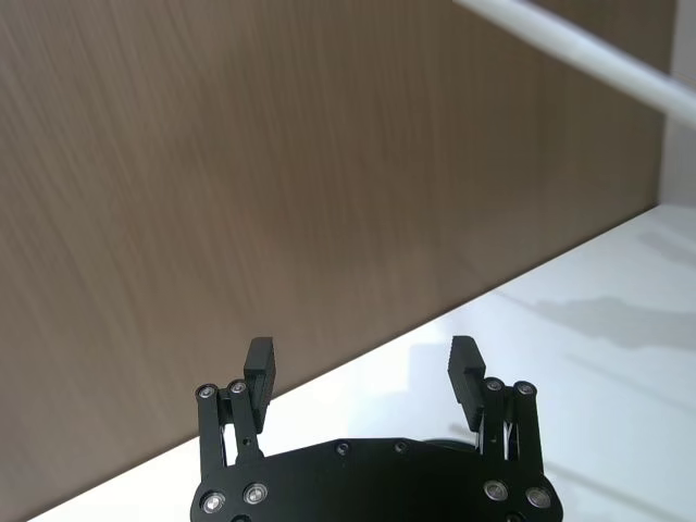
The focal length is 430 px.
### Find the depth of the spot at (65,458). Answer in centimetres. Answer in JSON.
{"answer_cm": 35.0}

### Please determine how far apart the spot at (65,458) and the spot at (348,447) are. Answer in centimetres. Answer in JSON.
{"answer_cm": 33.4}

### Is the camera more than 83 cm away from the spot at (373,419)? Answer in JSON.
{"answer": false}

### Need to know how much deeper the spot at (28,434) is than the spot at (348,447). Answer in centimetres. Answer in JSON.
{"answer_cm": 19.7}

